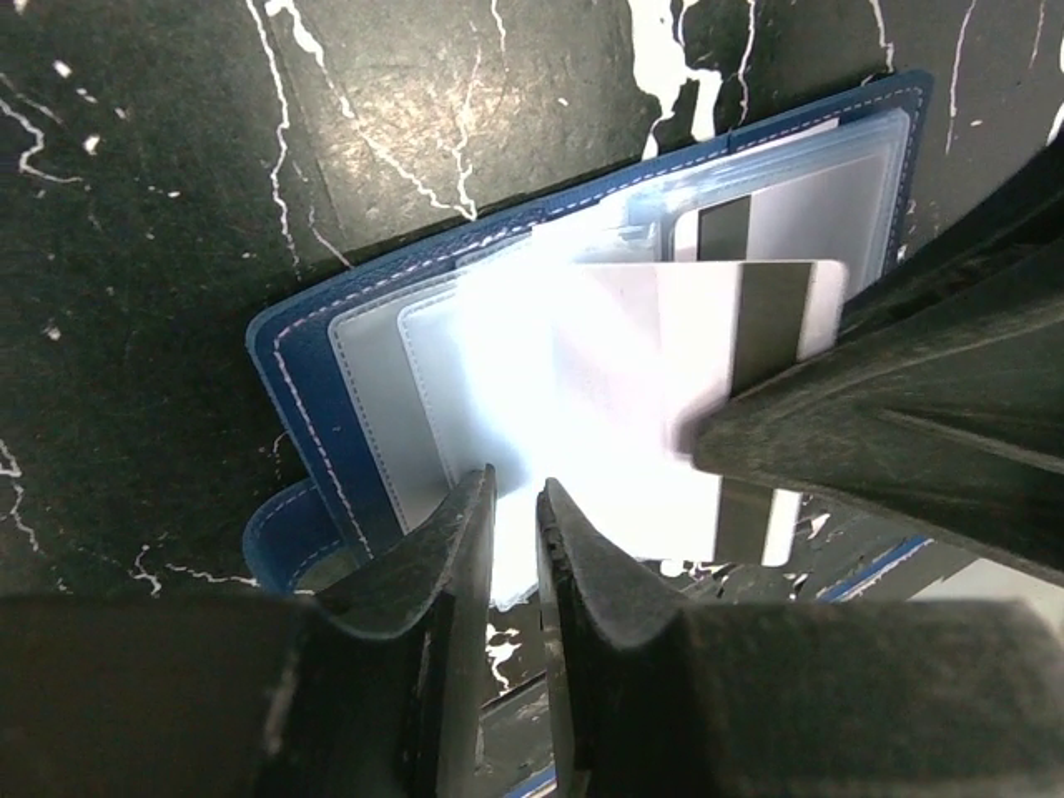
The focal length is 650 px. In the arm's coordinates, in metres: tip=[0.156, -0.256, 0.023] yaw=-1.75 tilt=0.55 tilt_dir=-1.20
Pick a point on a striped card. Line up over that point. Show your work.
Striped card: pixel (773, 306)
Spot straight below the gripper: (507, 479)
Gap right in the picture ≈ 0.041 m
Gap up in the picture ≈ 0.047 m
Picture right, in the arm's axes = (cos(yaw), sin(yaw)) = (cos(-1.75), sin(-1.75)) = (-0.178, -0.984)
Picture up, in the arm's axes = (-sin(yaw), cos(yaw)) = (0.984, -0.178)
Move = gap right * picture right + gap up * picture up = 0.041 * (-0.178, -0.984) + 0.047 * (0.984, -0.178) = (0.039, -0.049) m
Goal = tip + move = (0.156, -0.256) + (0.039, -0.049) = (0.195, -0.305) m
Distance to move = sqrt(0.039^2 + (-0.049)^2) = 0.063 m
Lined up already (within 0.02 m)? 0.063 >= 0.02, so no
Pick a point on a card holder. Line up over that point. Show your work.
Card holder: pixel (301, 391)
Spot straight below the gripper: (507, 479)
Gap right in the picture ≈ -0.040 m
Gap up in the picture ≈ 0.035 m
Picture right, in the arm's axes = (cos(yaw), sin(yaw)) = (cos(-1.75), sin(-1.75)) = (-0.178, -0.984)
Picture up, in the arm's axes = (-sin(yaw), cos(yaw)) = (0.984, -0.178)
Move = gap right * picture right + gap up * picture up = -0.040 * (-0.178, -0.984) + 0.035 * (0.984, -0.178) = (0.042, 0.033) m
Goal = tip + move = (0.156, -0.256) + (0.042, 0.033) = (0.198, -0.223) m
Distance to move = sqrt(0.042^2 + 0.033^2) = 0.053 m
Lined up already (within 0.02 m)? 0.053 >= 0.02, so no
